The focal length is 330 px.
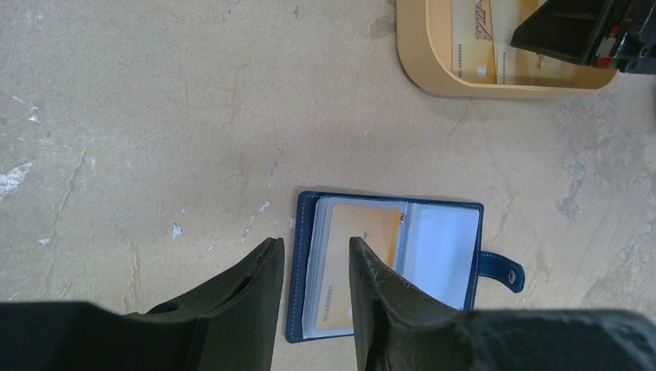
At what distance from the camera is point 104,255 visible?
0.186m

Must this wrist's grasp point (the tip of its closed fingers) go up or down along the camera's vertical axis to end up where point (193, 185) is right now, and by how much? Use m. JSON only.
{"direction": "up", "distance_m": 0.027}

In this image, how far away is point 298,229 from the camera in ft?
0.719

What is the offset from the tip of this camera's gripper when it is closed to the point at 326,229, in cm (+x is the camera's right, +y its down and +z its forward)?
(0.3, 0.2, 7.1)

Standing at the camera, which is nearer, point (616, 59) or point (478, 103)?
point (616, 59)

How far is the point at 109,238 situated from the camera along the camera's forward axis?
18.6 cm

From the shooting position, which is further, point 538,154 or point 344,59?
point 538,154

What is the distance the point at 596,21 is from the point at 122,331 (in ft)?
0.838

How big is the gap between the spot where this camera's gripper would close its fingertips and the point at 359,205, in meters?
0.084

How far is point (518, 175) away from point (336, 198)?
0.176 m

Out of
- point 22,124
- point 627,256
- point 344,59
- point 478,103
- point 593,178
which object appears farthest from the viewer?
point 627,256

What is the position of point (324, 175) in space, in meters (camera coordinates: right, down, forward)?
(-0.006, -0.009, 0.227)

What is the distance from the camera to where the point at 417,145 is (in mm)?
251

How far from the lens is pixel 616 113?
0.330m

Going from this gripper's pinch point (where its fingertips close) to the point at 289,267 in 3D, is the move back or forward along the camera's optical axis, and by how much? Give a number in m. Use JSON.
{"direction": "forward", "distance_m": 0.074}

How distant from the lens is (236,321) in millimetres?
73

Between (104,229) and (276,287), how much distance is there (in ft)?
0.405

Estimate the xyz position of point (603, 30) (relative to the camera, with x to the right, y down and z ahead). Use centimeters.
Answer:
(14.6, -8.6, 17.8)

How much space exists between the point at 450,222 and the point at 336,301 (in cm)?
10.4

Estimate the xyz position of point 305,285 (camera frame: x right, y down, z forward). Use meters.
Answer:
(-0.018, 0.064, 0.221)

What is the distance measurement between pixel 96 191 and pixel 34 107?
0.166 feet

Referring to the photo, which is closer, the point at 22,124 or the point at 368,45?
the point at 22,124

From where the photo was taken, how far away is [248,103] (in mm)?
206

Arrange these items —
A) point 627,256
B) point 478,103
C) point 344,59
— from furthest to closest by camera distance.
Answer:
point 627,256, point 478,103, point 344,59

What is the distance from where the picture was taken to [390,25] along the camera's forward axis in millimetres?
236

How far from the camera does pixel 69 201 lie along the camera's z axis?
178 mm
